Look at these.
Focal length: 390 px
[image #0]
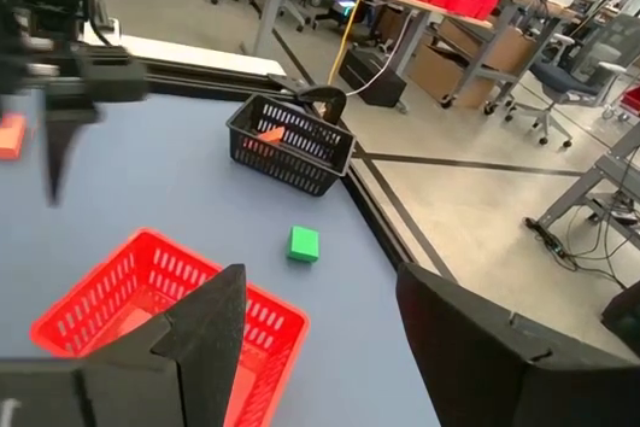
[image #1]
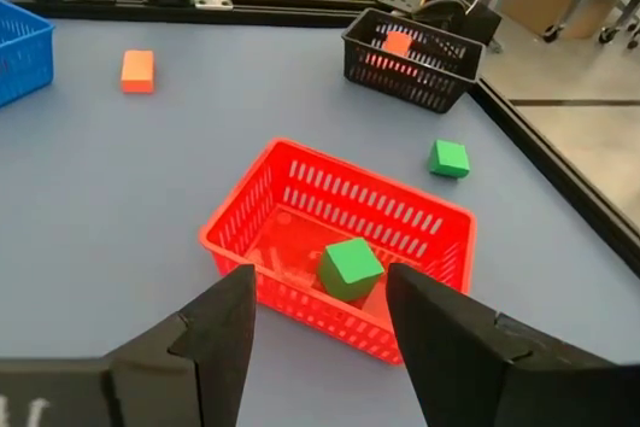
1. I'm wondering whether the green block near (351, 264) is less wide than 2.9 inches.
Yes
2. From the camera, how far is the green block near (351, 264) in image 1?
10.1 inches
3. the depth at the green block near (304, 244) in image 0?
15.7 inches
